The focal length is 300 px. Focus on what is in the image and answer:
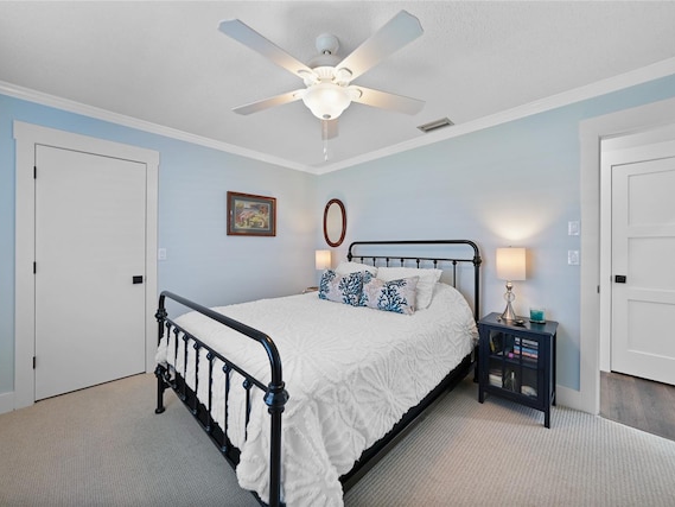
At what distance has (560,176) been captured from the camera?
240cm

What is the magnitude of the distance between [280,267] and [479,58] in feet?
10.3

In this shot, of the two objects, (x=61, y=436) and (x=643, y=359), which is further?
(x=643, y=359)

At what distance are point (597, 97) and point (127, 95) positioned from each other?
3.59m

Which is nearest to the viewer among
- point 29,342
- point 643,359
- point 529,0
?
point 529,0

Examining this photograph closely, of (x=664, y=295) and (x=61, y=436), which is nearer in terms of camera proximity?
(x=61, y=436)

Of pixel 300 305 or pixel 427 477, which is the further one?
pixel 300 305

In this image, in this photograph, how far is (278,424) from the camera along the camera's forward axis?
107 cm

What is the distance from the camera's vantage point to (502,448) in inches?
74.8

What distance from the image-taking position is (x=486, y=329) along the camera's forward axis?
240cm

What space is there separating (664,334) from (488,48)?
3.03m

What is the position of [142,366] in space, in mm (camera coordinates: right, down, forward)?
(-1932, 1121, 3014)

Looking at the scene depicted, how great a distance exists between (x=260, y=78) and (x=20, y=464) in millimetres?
2823

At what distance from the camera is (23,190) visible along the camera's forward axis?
2.35 meters

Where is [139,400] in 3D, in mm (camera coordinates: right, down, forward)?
(-1632, 1214, 2501)

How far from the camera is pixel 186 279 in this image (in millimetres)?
3268

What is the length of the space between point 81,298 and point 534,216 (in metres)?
3.97

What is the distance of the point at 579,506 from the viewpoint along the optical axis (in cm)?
146

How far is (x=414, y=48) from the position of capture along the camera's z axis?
1.82 m

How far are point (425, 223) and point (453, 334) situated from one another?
133cm

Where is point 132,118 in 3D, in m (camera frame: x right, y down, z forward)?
(-1.90, -1.26, 2.81)

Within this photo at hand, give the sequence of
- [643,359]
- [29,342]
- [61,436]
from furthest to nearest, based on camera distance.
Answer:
1. [643,359]
2. [29,342]
3. [61,436]

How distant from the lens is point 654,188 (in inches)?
108
